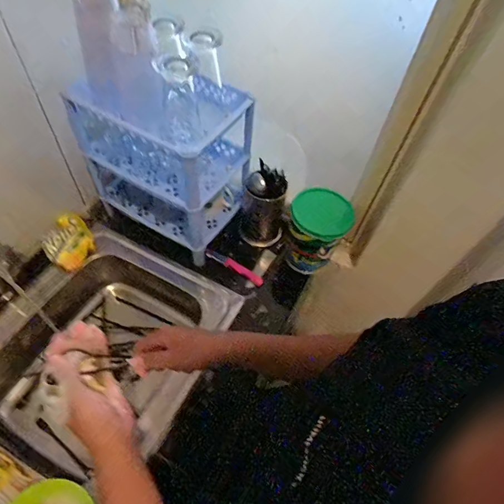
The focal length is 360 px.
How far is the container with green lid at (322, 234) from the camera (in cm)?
80.2
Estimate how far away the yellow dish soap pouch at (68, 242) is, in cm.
84.3
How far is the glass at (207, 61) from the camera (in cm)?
64.5
